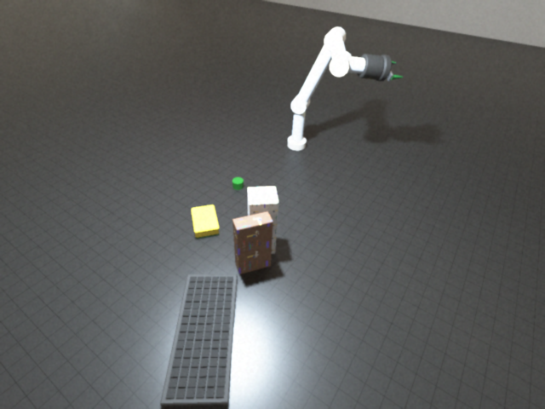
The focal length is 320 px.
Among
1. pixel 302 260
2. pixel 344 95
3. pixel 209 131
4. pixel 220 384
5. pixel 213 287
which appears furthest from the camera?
pixel 344 95

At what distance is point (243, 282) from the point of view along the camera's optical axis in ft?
2.729

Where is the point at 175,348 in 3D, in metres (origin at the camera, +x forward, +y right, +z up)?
(0.681, -0.208, -0.311)

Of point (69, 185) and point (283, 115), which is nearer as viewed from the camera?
point (69, 185)

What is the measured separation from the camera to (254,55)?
2.307 m

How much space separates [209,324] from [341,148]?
0.934m

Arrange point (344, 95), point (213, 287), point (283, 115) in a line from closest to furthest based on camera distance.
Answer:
point (213, 287) < point (283, 115) < point (344, 95)

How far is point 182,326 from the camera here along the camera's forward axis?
0.716 metres

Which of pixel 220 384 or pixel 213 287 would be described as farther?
pixel 213 287

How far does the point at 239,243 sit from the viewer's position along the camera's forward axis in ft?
2.526

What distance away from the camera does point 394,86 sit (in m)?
1.949

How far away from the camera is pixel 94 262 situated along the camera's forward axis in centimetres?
86.3

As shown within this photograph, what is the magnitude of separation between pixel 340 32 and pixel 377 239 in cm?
67.2

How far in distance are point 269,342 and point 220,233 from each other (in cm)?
36.6

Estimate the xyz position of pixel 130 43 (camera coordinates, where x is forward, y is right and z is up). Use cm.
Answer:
(241.3, -108.2, 122.5)

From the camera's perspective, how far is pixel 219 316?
0.741m

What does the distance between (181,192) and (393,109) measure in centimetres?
122.6

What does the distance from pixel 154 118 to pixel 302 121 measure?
727 mm

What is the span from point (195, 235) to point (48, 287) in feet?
1.258

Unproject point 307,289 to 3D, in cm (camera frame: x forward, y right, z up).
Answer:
(82.3, 9.2, -22.1)

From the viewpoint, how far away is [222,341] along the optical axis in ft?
2.279

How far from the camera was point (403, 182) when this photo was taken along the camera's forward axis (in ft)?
3.918

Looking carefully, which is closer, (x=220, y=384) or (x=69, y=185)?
(x=220, y=384)
